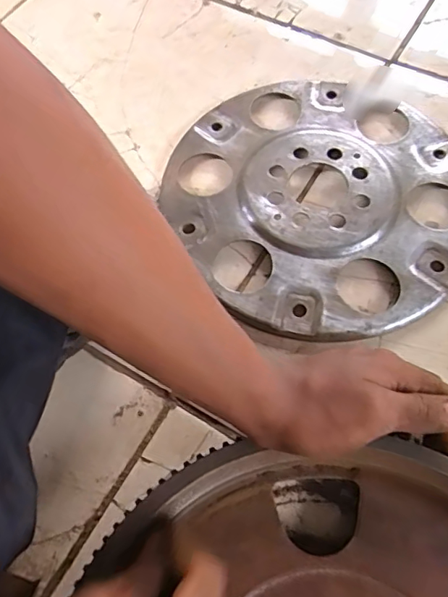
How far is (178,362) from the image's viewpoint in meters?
0.261

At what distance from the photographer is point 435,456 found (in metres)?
0.312

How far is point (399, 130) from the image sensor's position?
473 mm

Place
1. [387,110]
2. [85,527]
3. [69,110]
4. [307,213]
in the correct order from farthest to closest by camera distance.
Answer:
[387,110] > [307,213] > [85,527] > [69,110]

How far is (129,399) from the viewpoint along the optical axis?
386mm

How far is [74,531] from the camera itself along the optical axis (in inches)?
13.70

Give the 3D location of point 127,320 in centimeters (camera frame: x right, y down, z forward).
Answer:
(-4.5, 1.0, 24.3)

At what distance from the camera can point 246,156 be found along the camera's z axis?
0.470m

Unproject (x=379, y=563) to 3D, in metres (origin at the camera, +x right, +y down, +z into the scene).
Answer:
(0.092, 0.156, 0.314)

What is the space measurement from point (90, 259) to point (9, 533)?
0.159 metres

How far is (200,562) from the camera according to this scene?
0.867 ft

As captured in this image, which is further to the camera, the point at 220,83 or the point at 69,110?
the point at 220,83

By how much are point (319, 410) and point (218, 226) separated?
0.204 m

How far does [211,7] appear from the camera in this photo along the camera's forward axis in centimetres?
57.8

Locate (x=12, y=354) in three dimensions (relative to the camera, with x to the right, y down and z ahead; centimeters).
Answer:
(-10.5, 2.8, 25.9)

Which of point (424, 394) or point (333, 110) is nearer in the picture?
point (424, 394)

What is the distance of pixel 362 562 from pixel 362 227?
9.64 inches

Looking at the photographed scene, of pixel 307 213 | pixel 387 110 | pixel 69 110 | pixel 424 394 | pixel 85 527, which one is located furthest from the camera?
pixel 387 110

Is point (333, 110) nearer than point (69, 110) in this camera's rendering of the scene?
No

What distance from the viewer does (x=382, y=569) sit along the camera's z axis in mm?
312

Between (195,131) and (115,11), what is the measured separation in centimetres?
21.3

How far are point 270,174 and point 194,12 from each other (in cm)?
25.8

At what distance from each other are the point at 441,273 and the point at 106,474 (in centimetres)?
29.1
